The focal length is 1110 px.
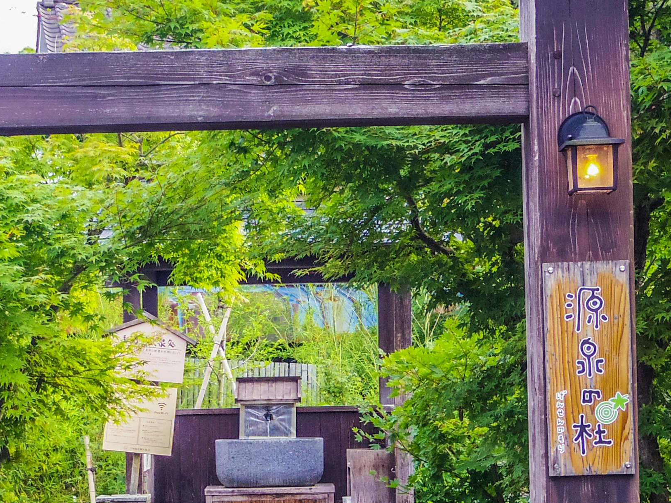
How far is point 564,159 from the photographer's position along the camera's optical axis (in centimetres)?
307

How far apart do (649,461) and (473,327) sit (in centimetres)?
80

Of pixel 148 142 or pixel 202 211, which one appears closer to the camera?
pixel 202 211

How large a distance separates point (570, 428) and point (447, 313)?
2754 mm

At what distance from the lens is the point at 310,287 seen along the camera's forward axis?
15.0 metres

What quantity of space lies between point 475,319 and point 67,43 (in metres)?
5.10

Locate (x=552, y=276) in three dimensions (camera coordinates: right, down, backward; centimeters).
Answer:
(57, 7, -303)

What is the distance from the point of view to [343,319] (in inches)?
604

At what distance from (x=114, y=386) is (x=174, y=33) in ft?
9.10

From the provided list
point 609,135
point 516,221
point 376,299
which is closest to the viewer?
point 609,135

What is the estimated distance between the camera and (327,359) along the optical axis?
13.8m

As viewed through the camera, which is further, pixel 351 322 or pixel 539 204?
pixel 351 322

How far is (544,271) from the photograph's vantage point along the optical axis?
304 centimetres

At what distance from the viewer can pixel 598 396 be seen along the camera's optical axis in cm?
299

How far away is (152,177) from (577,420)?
11.1 feet

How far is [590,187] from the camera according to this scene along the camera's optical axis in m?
3.00

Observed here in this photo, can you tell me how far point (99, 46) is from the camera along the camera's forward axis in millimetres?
7479

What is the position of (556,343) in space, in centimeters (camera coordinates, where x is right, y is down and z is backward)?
(58, 25, -301)

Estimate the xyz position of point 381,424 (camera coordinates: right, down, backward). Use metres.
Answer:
(0.33, 1.23, -7.89)

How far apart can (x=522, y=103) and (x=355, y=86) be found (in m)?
0.46

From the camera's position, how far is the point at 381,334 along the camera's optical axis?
1019cm

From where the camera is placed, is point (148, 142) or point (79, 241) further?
point (148, 142)

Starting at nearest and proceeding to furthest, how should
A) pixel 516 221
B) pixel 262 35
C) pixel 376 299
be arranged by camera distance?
1. pixel 516 221
2. pixel 262 35
3. pixel 376 299
